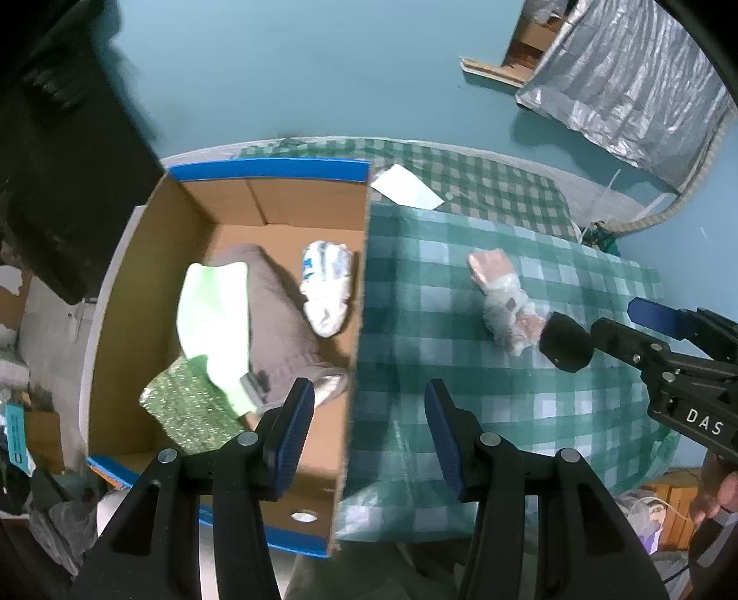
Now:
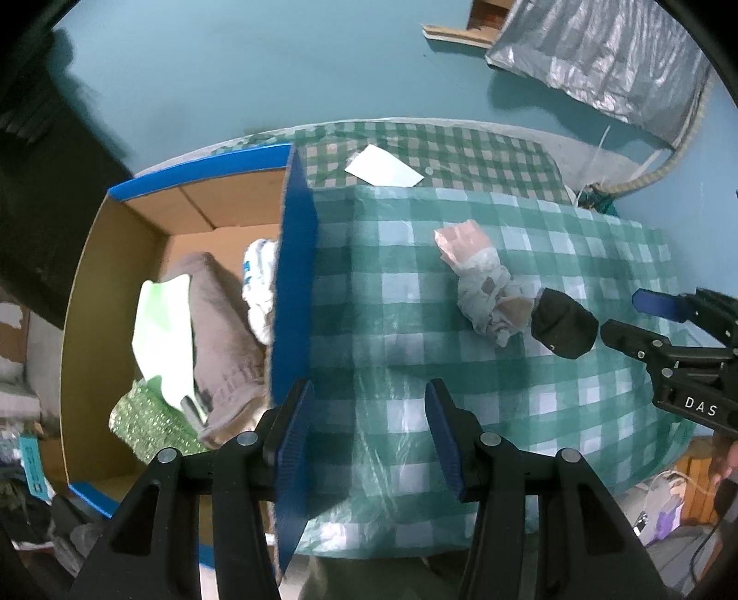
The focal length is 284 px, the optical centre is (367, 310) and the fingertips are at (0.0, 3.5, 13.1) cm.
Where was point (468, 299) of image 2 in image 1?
[493, 314]
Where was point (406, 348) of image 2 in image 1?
[437, 351]
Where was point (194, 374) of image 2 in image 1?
[249, 355]
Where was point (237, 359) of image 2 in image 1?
[300, 345]
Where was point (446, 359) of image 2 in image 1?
[469, 364]
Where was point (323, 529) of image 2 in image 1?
[348, 512]
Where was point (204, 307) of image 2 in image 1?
[266, 294]
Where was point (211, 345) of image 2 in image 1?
[274, 329]
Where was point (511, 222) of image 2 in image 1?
[528, 254]
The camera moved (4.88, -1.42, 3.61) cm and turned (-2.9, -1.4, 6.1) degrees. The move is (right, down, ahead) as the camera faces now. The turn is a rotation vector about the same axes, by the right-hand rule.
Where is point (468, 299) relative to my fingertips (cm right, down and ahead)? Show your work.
Same point in image 1: (493, 314)
Lens distortion: too large to triangulate
Depth: about 23.1 cm
Right of the camera: about 8.7 cm
Down from the camera: about -0.9 cm
From the fingertips = (right, down, depth) - fingertips = (8.7, -0.9, 23.1) - (0.0, 3.5, 13.1) = (8.7, -4.4, 10.0) cm
Between the fingers? no
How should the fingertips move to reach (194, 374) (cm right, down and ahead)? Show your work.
Same point in image 1: (249, 355)
Lens distortion: too large to triangulate
Depth: about 19.7 cm
Right of the camera: about -14.2 cm
Down from the camera: about 5.2 cm
From the fingertips = (right, down, depth) - fingertips = (-14.2, 5.2, 19.7) - (0.0, 3.5, 13.1) = (-14.2, 1.7, 6.6) cm
Between the fingers? no
